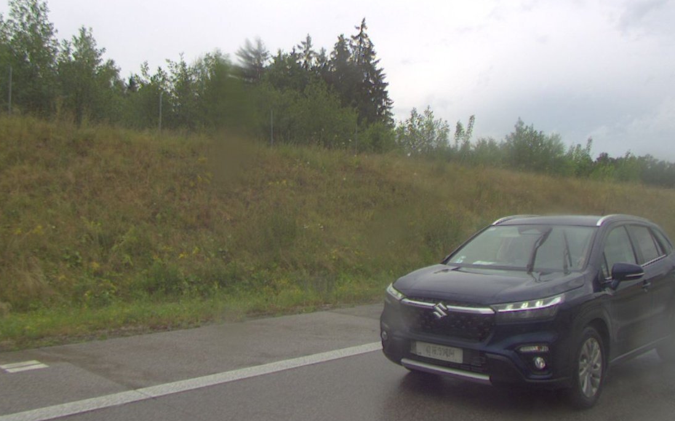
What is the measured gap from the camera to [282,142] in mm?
23498

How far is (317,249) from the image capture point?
1715cm

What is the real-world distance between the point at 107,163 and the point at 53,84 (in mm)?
4020

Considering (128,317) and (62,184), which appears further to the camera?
(62,184)

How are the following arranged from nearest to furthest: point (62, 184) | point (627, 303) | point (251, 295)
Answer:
point (627, 303) < point (251, 295) < point (62, 184)

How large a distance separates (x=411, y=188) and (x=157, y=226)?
13357 mm

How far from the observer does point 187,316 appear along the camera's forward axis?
30.6 ft

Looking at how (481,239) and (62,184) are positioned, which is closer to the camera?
(481,239)

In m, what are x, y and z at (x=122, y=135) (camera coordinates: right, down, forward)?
(-6.46, -2.16, 17.67)

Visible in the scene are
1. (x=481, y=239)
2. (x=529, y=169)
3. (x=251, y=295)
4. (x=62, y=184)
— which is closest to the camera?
(x=481, y=239)

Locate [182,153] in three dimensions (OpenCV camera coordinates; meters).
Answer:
(-4.88, -1.72, 18.76)

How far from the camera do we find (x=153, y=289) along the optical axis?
487 inches

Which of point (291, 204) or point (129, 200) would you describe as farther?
point (291, 204)

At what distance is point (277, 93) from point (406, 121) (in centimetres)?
1153

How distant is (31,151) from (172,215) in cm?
397

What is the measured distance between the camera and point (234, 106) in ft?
82.0

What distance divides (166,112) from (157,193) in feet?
28.1

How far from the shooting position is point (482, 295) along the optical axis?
5416 millimetres

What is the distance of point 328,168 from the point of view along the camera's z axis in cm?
2328

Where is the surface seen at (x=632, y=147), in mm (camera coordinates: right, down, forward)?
(26108, -5425, 58774)

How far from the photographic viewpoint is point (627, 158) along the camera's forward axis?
5941cm

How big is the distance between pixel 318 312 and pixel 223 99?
14.4 meters

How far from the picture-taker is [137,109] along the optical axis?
75.1 feet
